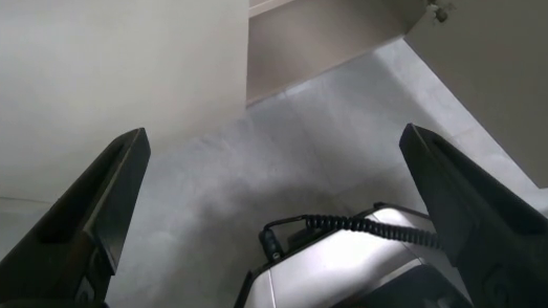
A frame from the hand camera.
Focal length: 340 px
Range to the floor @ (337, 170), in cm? Close to 77.8 centimeters.
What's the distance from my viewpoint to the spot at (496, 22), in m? It's roughly 0.537 meters from the lens.
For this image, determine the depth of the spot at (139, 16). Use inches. It's about 10.8 inches away.
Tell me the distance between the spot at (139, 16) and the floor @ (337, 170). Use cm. Around 58.3 centimeters.
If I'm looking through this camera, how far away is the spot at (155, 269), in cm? It's about 68.6 centimeters away.
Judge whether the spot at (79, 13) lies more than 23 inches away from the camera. No.
